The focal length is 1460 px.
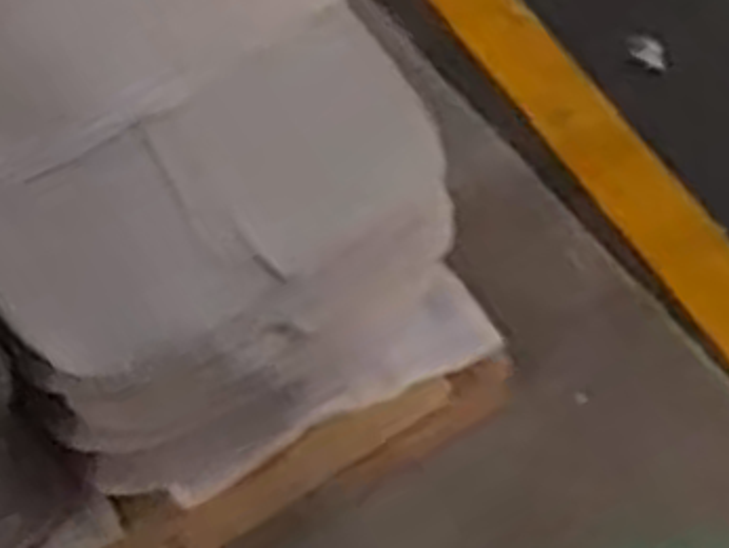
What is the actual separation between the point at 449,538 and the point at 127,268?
539 mm

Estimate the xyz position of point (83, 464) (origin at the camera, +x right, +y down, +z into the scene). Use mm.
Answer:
(-269, 182, 1394)

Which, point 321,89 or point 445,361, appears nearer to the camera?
point 321,89

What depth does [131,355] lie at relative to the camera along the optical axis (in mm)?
1256

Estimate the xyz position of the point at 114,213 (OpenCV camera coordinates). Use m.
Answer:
(-0.225, -0.054, 1.308)

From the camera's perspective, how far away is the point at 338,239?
133.5 cm

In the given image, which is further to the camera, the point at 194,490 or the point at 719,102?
the point at 719,102

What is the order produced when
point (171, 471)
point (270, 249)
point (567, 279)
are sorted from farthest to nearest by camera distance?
point (567, 279) > point (171, 471) > point (270, 249)

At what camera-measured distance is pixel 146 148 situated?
52.35 inches

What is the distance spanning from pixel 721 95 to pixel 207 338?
3.526ft

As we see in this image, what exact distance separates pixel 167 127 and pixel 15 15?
0.181 meters

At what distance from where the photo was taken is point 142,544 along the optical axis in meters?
1.439

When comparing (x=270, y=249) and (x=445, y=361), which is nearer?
(x=270, y=249)

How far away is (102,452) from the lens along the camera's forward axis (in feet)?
4.584

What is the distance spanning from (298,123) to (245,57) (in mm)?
79

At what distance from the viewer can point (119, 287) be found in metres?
1.276

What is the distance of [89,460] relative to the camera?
1403 mm

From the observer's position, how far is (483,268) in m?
1.904

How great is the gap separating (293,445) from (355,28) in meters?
0.437

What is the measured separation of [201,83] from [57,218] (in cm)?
18.4

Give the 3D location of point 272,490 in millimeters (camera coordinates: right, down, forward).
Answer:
(-94, 222, 1505)

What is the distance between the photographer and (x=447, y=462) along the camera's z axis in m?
1.665

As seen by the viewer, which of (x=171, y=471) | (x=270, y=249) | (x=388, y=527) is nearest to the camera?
(x=270, y=249)
